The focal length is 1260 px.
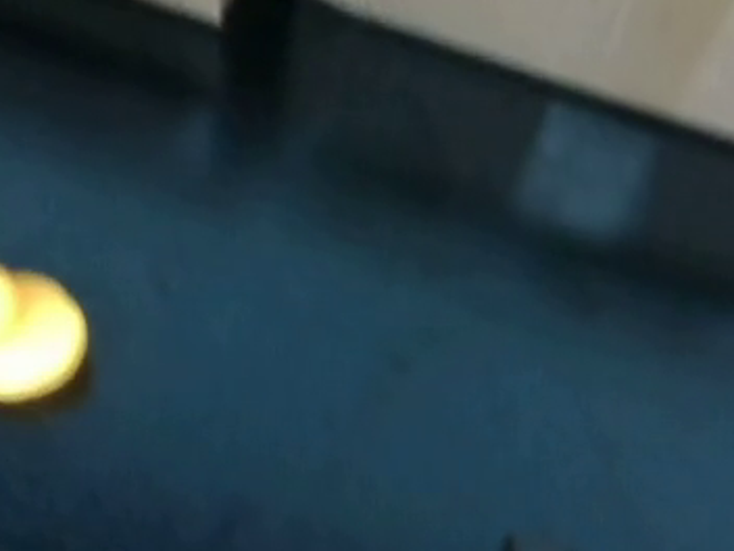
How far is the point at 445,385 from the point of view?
0.486m

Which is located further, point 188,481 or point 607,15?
point 607,15

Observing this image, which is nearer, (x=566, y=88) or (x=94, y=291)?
(x=94, y=291)

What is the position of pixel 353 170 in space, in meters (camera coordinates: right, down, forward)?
(-0.006, -0.045, 0.533)

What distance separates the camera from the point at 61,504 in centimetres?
44.2

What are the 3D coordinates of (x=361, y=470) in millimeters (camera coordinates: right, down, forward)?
(-2, 72, 463)

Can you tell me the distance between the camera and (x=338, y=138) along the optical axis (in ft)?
1.774

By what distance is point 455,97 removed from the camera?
0.560 m

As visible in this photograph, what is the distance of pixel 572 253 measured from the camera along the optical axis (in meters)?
0.525

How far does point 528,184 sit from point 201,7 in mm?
165

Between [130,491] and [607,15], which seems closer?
[130,491]

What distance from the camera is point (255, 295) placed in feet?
1.627

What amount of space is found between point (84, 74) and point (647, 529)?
29.6cm

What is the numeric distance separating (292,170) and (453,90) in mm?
85

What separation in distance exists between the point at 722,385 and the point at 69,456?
9.91 inches

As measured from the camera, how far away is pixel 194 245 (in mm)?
504

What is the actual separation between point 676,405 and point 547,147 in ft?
0.421

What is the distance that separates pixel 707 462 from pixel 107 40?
0.306m

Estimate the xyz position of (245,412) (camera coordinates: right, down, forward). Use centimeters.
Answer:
(-4.5, 5.1, 46.9)

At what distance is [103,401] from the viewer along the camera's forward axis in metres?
0.465

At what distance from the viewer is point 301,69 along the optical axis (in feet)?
1.829
